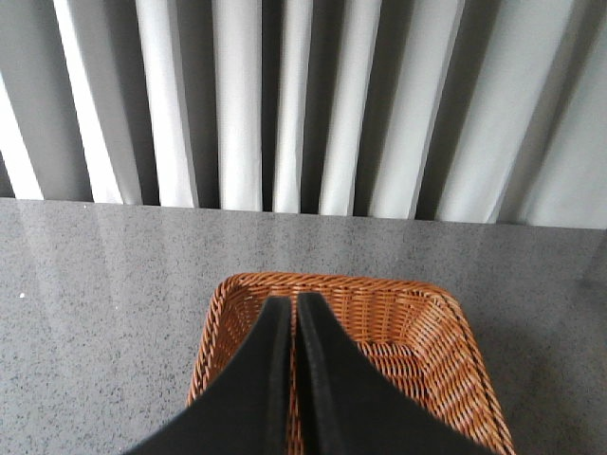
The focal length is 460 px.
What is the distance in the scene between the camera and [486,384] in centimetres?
38.9

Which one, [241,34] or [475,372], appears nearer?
[475,372]

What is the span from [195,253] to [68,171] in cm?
24.3

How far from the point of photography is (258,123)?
628mm

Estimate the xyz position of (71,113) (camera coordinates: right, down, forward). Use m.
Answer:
(-0.321, -0.129, 0.648)

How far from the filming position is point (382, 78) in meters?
0.61

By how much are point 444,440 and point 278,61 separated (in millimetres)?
581

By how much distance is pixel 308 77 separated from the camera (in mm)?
594

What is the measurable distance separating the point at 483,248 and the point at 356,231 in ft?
0.58

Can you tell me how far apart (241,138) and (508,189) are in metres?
0.41

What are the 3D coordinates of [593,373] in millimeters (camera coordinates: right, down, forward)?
(298, 173, 483)

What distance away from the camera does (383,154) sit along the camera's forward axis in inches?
26.02

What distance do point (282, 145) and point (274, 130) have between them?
26 millimetres

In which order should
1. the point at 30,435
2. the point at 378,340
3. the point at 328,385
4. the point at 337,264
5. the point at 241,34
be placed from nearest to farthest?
1. the point at 328,385
2. the point at 30,435
3. the point at 378,340
4. the point at 241,34
5. the point at 337,264

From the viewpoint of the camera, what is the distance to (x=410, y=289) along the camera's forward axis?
476 millimetres

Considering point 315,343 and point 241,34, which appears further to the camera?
point 241,34

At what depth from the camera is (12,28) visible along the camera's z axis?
554 millimetres

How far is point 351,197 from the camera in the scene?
0.69 meters

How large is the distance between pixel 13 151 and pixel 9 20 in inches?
6.88

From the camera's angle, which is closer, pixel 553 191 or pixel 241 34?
pixel 241 34

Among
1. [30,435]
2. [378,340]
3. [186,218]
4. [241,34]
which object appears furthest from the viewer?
[186,218]

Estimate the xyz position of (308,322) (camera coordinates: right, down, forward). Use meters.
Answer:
(0.001, 0.024, 0.094)

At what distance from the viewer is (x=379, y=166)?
674mm
